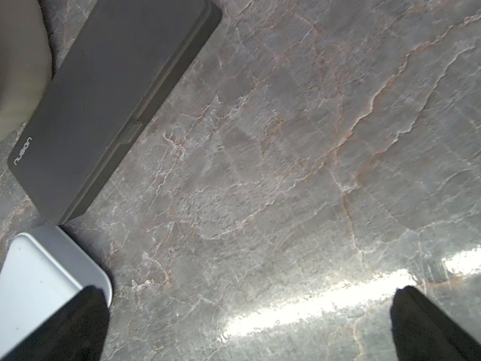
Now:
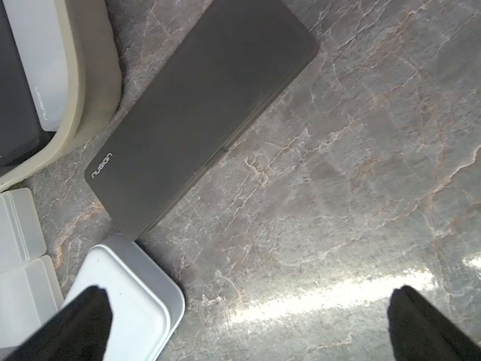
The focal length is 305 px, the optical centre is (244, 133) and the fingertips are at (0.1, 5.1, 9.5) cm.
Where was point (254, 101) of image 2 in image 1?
[156, 66]
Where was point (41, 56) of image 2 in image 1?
out of view
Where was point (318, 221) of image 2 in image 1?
[234, 189]
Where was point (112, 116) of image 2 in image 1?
[40, 97]
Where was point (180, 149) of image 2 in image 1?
[93, 124]
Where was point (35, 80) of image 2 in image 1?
out of view
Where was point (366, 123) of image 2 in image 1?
[271, 84]
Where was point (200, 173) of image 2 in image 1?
[115, 148]
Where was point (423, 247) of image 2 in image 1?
[333, 204]
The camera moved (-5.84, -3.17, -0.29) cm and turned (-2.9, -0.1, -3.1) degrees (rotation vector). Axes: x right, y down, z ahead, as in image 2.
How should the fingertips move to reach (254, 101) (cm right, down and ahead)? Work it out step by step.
Match in image 1: (156, 66)
Lens distortion: small
Without the rotation = (156, 66) rotated by (2.9, 0.1, 3.1) degrees = (160, 45)
Disparity in x = 160 - 254 = -94 px
Pixels from centre = 160 - 244 = -84 px
Depth = (focal length * move right - pixels from centre * move ahead) / disparity = (305 * (-5.84) - (-84) * (-0.29)) / (-94) = (-1781.2 - 24.36) / (-94) = -1805.56 / (-94) = 19.2 cm
Right of the camera = (x - centre x) * depth / focal length = (254 - 244) * 19.2 / 305 = 0.6 cm
Down from the camera = (y - centre y) * depth / focal length = (101 - 133) * 19.2 / 305 = -2.0 cm
From the fingertips = (right, down, depth) - fingertips = (0.6, -2.0, 19.2) - (0.1, 5.1, 9.5) = (0.5, -7.1, 9.7) cm
Between the fingers? no
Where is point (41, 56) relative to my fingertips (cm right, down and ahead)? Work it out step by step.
Match in image 1: out of view, so can't triangulate
Depth: about 24.6 cm
Right of the camera: about -16.4 cm
Down from the camera: about -5.8 cm
From the fingertips = (right, down, depth) - fingertips = (-16.4, -5.8, 24.6) - (0.1, 5.1, 9.5) = (-16.5, -10.9, 15.1) cm
Between the fingers? no
